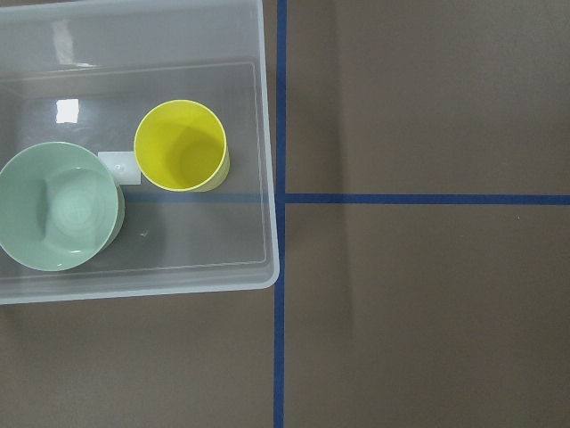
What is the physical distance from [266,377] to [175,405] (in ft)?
0.308

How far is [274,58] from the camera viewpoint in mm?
434

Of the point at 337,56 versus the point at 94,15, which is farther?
the point at 337,56

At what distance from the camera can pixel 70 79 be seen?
1.431 ft

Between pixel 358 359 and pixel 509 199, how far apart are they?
0.223 m

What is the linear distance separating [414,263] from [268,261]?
0.147 meters

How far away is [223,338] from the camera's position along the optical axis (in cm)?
41.3

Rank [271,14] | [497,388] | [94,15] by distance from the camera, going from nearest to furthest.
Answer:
[94,15], [497,388], [271,14]

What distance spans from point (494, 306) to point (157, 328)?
0.338m

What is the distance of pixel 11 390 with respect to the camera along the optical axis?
412 mm

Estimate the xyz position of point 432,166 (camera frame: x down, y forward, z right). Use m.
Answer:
(-0.051, 0.424, 0.150)

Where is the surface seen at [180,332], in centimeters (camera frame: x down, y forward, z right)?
(11.6, 41.4, -10.5)

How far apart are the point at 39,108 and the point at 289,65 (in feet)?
0.873

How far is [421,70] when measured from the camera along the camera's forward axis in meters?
0.431

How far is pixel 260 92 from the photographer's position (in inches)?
17.00

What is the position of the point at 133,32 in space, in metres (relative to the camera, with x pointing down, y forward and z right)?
(-0.169, 0.381, -0.140)

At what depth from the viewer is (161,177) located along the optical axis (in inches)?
14.86

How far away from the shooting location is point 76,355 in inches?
16.31

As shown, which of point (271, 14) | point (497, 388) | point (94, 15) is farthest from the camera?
point (271, 14)

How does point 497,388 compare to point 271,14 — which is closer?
point 497,388

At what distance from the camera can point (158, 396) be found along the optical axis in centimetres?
41.0

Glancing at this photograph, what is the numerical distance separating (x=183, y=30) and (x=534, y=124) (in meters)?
0.362
